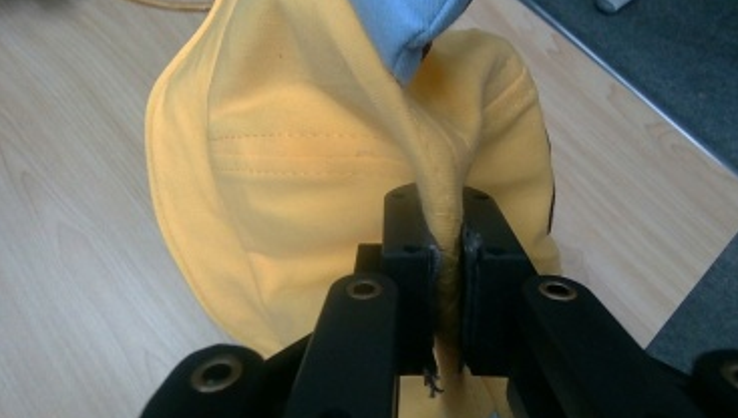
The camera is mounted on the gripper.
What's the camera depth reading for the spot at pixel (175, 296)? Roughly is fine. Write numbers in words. Three hundred thirty-five millimetres
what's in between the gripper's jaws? a fold of yellow fabric
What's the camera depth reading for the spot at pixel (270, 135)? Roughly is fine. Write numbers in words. One hundred forty-eight millimetres
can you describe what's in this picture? a black gripper is pinching a yellow fabric item, maybe a hat, with a light blue fabric piece at the top, above a pale wood-look surface with dark carpet-like areas to the right.
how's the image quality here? a bit soft and grainy
